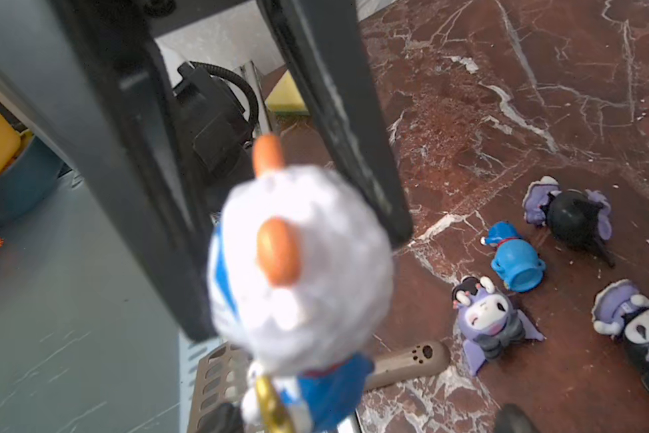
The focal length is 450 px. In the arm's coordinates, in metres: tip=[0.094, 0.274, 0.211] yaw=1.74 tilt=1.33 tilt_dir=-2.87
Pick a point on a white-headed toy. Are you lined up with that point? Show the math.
White-headed toy: at (299, 250)
Going straight down, the gripper lands at: (355, 423)
Gap right in the image ≈ 0.013 m (measured parallel to the ground, though from here the point appears left of the landing spot)
Gap up in the image ≈ 0.000 m
Image right, in the arm's axes = (cos(yaw), sin(yaw)) = (cos(1.74), sin(1.74)) = (-0.168, 0.986)
Image up, in the arm's axes = (-sin(yaw), cos(yaw)) = (-0.986, -0.168)
Move = gap right × image right + gap up × image up = 0.013 × (-0.168, 0.986) + 0.000 × (-0.986, -0.168) = (-0.002, 0.013) m
Target = tip + move = (0.094, 0.274) + (-0.002, 0.013) = (0.092, 0.287) m
Length of the move = √((-0.002)² + 0.013²) = 0.013 m
Lined up (within 0.02 m)? 0.013 < 0.02, so yes
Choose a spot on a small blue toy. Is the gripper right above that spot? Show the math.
Small blue toy: at (517, 264)
Going straight down, the gripper lands at: (355, 423)
Gap right in the image ≈ 0.046 m
Gap up in the image ≈ 0.146 m
Image right, in the arm's axes = (cos(yaw), sin(yaw)) = (cos(1.74), sin(1.74)) = (-0.168, 0.986)
Image up, in the arm's axes = (-sin(yaw), cos(yaw)) = (-0.986, -0.168)
Move = gap right × image right + gap up × image up = 0.046 × (-0.168, 0.986) + 0.146 × (-0.986, -0.168) = (-0.152, 0.021) m
Target = tip + move = (0.094, 0.274) + (-0.152, 0.021) = (-0.058, 0.295) m
Length of the move = √((-0.152)² + 0.021²) = 0.153 m
Lined up (within 0.02 m)? 0.153 ≥ 0.02, so no
